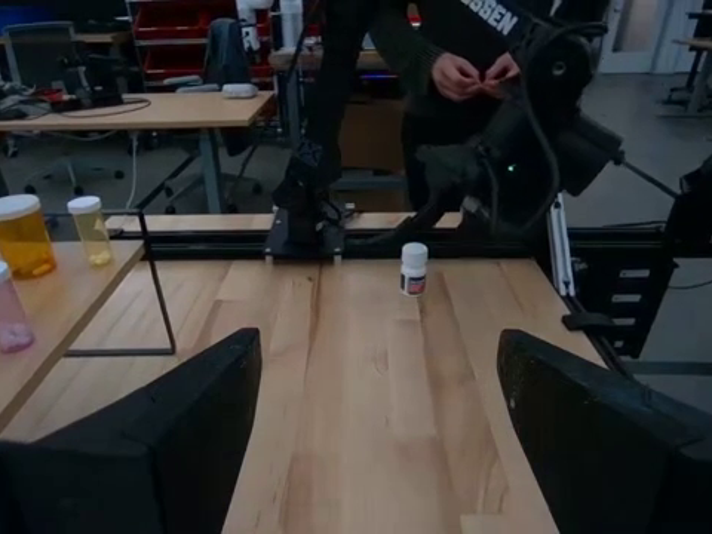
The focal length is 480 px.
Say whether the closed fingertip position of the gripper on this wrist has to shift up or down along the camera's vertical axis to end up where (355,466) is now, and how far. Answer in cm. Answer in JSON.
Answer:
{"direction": "down", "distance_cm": 15.9}

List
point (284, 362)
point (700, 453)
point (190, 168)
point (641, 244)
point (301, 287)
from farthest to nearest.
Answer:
point (190, 168) > point (641, 244) > point (301, 287) > point (284, 362) > point (700, 453)

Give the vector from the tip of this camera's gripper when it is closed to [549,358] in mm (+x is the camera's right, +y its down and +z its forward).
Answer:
(28, -3, -20)

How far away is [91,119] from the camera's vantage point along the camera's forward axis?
216.0cm

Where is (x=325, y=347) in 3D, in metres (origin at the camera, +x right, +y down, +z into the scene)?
(-0.037, 0.097, 0.577)

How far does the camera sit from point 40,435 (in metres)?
0.456

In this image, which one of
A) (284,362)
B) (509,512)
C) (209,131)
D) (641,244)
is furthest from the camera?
(209,131)

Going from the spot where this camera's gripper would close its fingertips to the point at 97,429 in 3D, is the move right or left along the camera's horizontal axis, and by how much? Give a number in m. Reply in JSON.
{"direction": "left", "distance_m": 0.041}

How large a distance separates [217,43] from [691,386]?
9.828 ft

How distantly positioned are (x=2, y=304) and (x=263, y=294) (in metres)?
0.381

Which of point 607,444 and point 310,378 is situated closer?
point 607,444

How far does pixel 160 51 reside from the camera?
13.745ft

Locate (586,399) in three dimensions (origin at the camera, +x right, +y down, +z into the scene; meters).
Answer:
(0.036, 0.021, 0.076)

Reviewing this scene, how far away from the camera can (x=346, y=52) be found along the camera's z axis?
0.599 metres

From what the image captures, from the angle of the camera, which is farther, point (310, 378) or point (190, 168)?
point (190, 168)

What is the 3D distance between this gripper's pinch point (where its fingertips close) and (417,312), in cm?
54.4

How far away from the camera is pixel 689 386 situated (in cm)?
181.4

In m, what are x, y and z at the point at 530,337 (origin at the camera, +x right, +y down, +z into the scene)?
(0.036, 0.015, 0.101)

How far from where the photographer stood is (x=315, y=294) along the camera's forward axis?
2.246ft

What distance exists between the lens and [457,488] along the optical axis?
1.342ft

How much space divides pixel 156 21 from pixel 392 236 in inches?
173.03

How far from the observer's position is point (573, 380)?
8.0cm

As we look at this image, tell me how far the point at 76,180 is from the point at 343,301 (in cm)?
343.0

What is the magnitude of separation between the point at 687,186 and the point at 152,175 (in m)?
3.376

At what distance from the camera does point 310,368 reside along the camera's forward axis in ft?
1.784

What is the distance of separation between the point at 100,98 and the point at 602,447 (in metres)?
2.932

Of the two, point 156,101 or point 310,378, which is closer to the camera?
point 310,378
